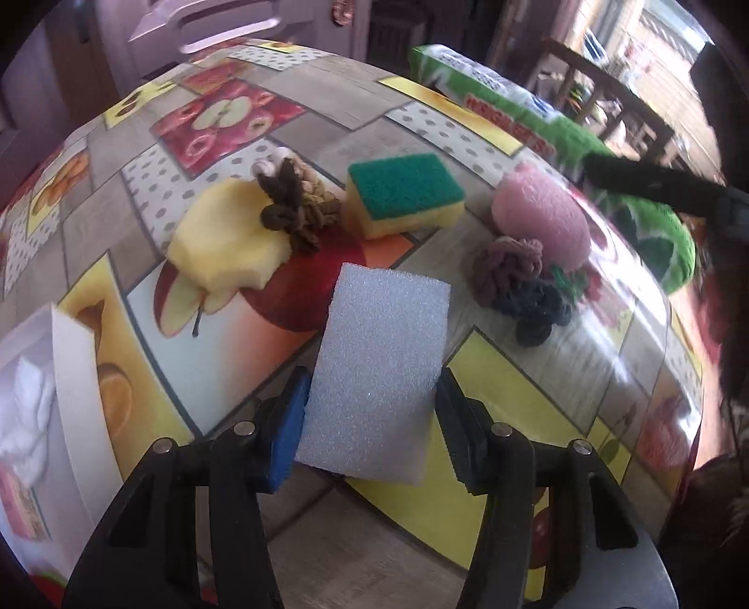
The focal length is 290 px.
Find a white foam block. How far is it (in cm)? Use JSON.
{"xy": [379, 370], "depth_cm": 10.9}
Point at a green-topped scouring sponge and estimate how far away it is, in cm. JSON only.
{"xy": [405, 195], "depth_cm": 14.3}
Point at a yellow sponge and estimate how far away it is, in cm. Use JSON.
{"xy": [225, 239], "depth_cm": 12.0}
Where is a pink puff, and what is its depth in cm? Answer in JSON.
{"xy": [543, 216], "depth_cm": 13.3}
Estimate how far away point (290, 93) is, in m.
0.22
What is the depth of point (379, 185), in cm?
14.3
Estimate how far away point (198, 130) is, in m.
0.20
